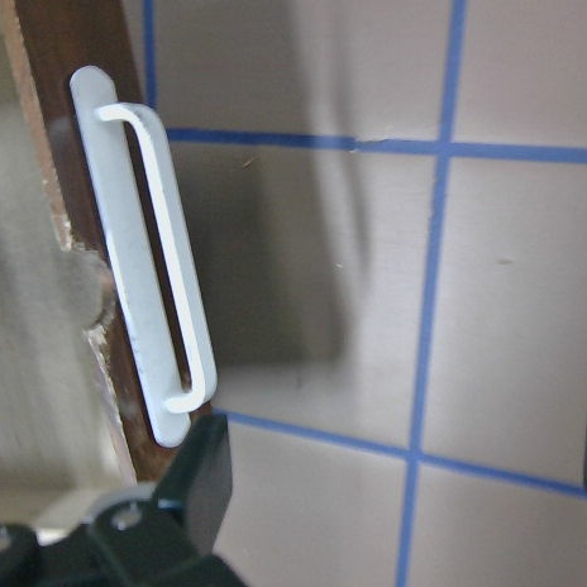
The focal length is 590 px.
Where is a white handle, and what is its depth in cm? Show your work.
Pixel: (101, 115)
Endpoints: (110, 80), (187, 412)
Apparent size = √((187 - 110)² + (412 - 80)²) = 341 px
Physical size ≈ 17.9 cm
Depth = focal length · physical size / apparent size = 590 · 17.9 / 341 = 31.0 cm
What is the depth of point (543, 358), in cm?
40.8
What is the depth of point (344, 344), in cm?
45.6
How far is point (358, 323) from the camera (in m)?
0.45
